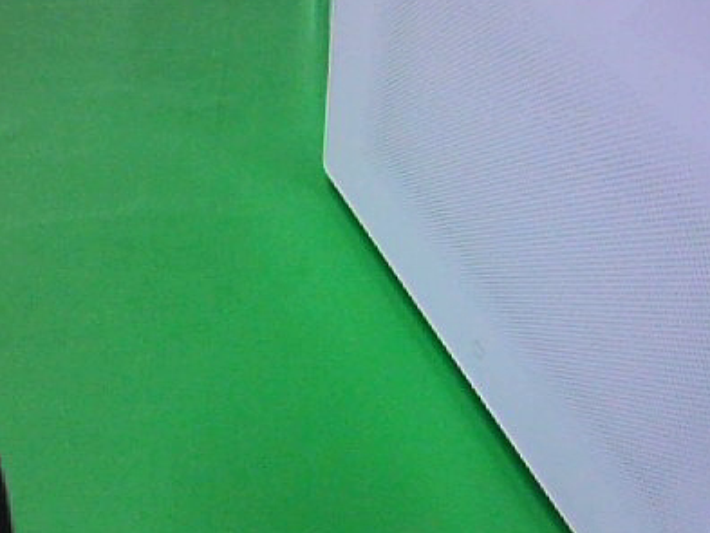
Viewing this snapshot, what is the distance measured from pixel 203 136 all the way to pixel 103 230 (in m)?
0.094

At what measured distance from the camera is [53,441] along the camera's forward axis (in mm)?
387

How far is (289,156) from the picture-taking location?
0.530 m

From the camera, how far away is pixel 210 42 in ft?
2.002

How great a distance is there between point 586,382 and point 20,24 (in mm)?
472

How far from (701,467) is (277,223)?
0.272 meters

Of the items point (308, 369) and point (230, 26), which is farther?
point (230, 26)

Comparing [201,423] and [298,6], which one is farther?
[298,6]

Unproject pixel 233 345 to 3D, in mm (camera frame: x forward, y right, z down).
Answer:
(428, -58, 38)

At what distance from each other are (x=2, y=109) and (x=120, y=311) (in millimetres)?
189

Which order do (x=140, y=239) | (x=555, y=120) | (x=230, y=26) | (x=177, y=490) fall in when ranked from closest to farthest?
1. (x=555, y=120)
2. (x=177, y=490)
3. (x=140, y=239)
4. (x=230, y=26)

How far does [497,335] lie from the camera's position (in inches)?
14.87

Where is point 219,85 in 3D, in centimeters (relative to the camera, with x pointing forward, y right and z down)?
(57.6, -8.7, -11.6)

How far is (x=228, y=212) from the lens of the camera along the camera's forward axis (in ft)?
1.621

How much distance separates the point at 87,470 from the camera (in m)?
0.378

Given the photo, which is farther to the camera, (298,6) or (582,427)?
(298,6)

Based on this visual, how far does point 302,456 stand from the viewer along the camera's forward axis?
1.270ft

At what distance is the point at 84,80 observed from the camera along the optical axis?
22.60 inches

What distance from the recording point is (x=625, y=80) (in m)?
0.266

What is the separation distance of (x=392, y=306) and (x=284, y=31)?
260mm

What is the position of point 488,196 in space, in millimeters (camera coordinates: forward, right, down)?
(353, 53, -28)

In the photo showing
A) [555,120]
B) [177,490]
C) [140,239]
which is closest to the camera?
[555,120]
